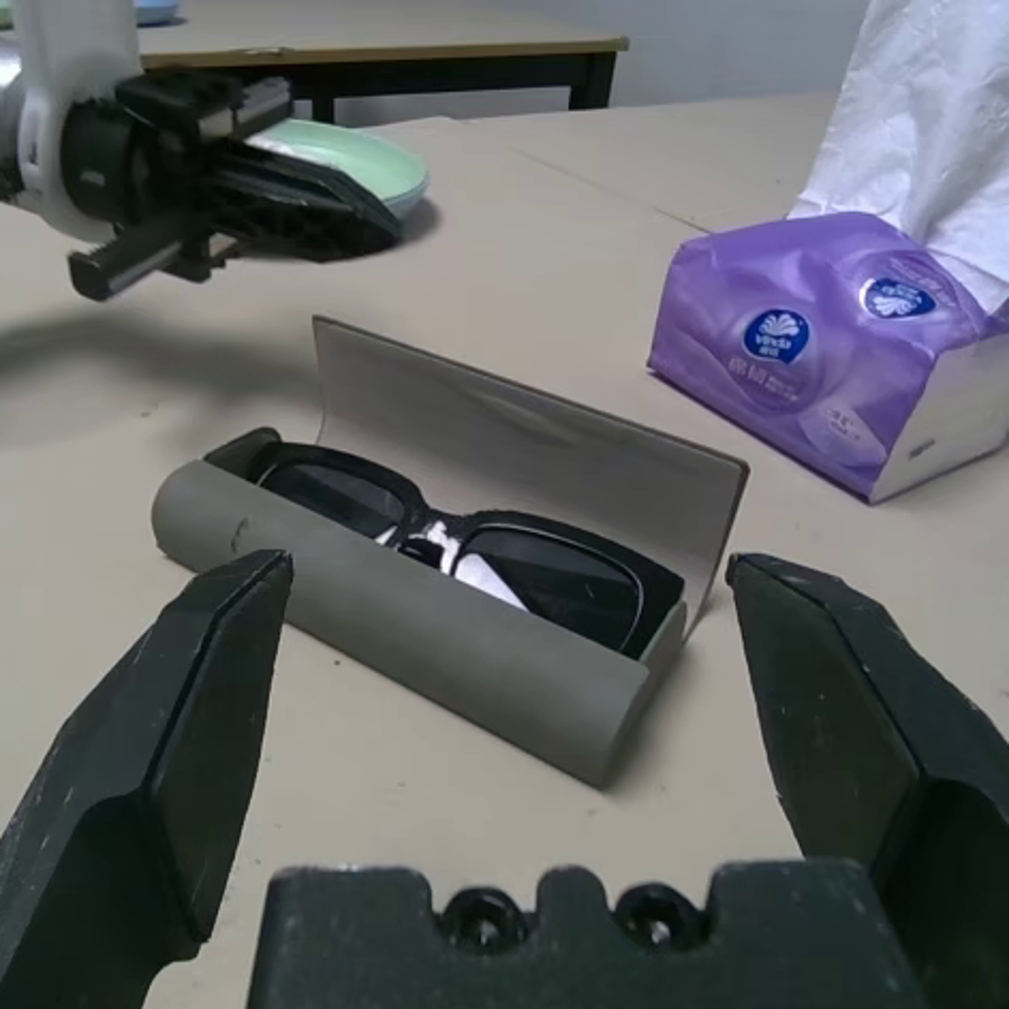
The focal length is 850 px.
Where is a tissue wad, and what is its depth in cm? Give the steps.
Position in the image: (824, 332)
Opposite edges: (785, 452), (899, 234)
Size in pixels = sqrt((899 - 785)^2 + (452 - 234)^2) = 246 px
Actual size ≈ 9.0 cm
Distance from the camera = focal length * actual size / size in pixels = 850 * 9.0 / 246 = 31.1 cm
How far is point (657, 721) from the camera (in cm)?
22.2
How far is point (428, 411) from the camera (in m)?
0.288
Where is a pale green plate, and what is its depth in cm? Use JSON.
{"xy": [381, 165], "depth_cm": 57.2}
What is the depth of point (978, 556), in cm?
29.1
